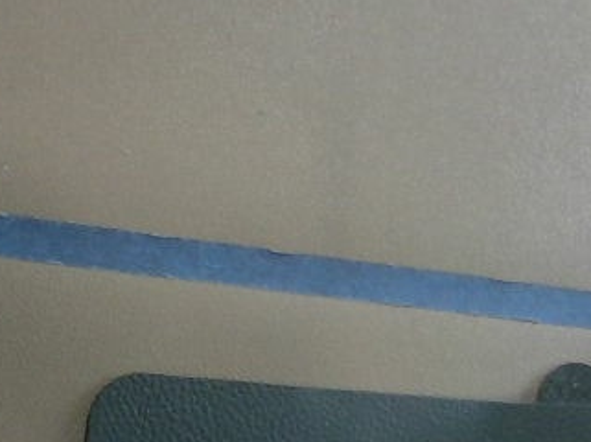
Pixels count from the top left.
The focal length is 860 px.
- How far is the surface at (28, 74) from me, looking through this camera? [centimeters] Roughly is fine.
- 20 centimeters
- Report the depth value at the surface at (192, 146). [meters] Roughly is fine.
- 0.21 meters
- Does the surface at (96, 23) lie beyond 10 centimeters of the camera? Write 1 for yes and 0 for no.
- 1
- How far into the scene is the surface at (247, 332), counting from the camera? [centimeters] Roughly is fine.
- 20 centimeters
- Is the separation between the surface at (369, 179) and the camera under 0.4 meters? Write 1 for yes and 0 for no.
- 1
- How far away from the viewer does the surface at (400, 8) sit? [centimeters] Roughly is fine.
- 23 centimeters
